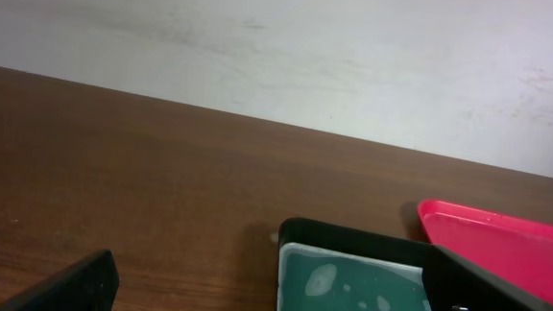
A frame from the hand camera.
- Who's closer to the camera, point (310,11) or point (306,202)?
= point (306,202)
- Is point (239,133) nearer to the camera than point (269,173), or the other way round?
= point (269,173)
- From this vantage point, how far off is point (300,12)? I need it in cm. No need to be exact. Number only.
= 53
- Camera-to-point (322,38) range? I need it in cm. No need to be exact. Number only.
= 55
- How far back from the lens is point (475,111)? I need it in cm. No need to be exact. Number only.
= 62
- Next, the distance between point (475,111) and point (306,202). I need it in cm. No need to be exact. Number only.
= 43
